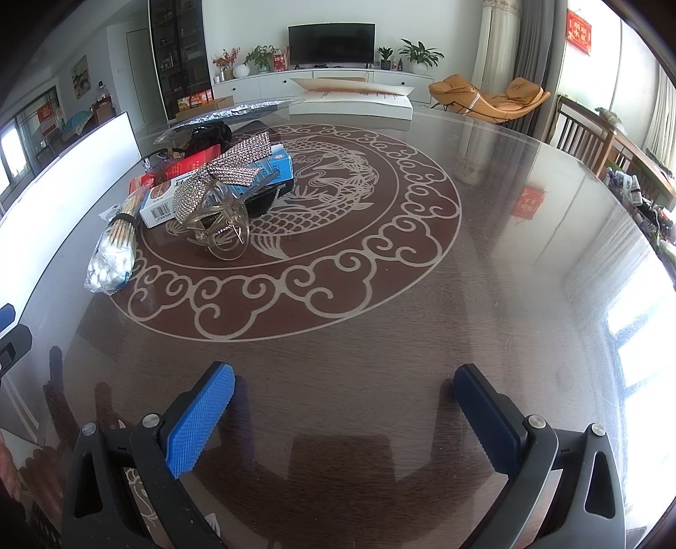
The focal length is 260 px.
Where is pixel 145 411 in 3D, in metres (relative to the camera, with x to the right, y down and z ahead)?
(-0.103, 0.064, 0.097)

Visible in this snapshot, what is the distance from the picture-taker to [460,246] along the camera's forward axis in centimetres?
16.8

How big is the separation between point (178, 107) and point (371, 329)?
3491mm

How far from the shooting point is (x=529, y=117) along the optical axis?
1.473 m

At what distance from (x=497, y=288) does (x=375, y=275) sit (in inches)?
3.17

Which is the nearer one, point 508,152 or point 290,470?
point 290,470

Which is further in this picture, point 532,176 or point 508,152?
point 508,152

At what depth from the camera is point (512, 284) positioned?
5.82 inches

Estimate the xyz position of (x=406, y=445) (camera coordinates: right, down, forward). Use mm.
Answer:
(28, 67, 95)

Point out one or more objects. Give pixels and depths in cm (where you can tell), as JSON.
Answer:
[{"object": "silver bag", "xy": [237, 111], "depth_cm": 26.6}, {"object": "rhinestone bow hair clip", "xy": [224, 178], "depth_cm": 13.4}, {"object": "round dark table", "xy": [486, 254], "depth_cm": 16.5}, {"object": "long white box wall", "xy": [72, 178]}, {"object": "flat white box", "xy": [351, 99], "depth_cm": 34.5}]

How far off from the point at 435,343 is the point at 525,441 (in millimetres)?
74

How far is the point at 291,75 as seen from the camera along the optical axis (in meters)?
1.996

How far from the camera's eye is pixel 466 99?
1298mm

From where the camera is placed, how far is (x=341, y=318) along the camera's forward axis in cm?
13.4

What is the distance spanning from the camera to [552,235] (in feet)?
0.607

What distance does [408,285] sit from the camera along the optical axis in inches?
5.78

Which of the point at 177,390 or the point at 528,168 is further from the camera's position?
the point at 528,168

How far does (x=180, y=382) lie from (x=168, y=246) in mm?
114
